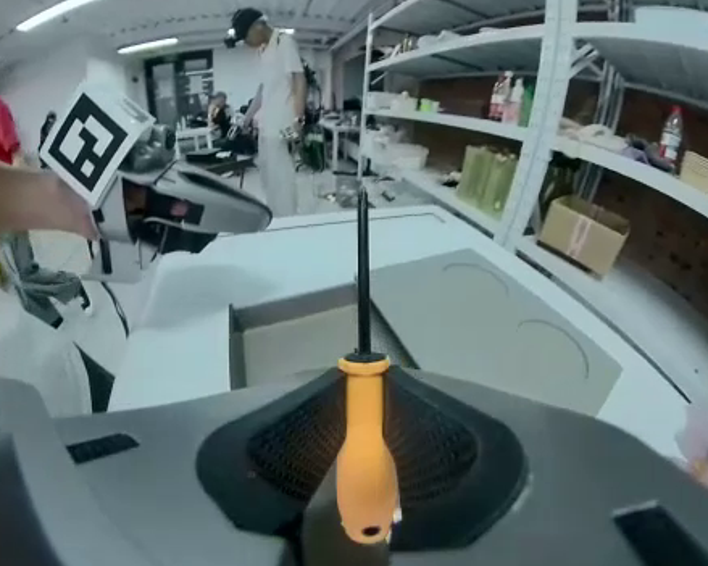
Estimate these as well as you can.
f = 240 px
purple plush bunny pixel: Not visible
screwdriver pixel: (x=363, y=458)
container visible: Yes
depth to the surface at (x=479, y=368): 7 in
